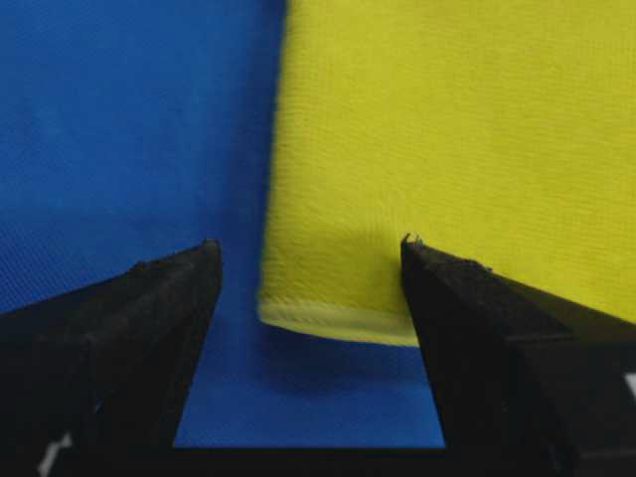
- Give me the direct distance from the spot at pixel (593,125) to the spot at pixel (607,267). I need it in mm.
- 40 millimeters
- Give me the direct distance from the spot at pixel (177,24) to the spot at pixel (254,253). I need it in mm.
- 73 millimeters
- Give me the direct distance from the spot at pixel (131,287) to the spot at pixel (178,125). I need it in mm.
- 84 millimeters
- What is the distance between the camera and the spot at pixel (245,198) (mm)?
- 179 millimeters
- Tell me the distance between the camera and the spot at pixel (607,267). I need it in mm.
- 171 millimeters
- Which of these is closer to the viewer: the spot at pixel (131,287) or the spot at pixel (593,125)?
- The spot at pixel (131,287)
